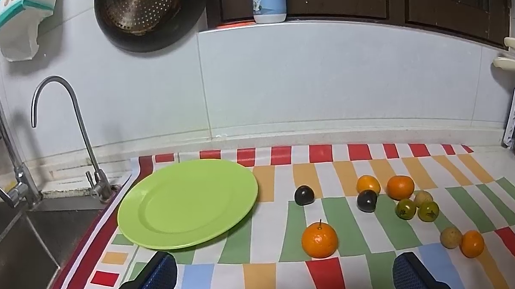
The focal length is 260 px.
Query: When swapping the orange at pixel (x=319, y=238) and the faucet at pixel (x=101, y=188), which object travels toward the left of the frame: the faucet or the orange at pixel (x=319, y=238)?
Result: the orange
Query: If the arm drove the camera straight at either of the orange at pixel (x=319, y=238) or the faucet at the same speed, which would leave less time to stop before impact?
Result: the orange
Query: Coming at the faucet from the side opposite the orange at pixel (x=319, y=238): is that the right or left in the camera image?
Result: left
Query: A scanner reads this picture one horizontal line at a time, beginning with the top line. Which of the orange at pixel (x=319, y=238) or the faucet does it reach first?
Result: the faucet
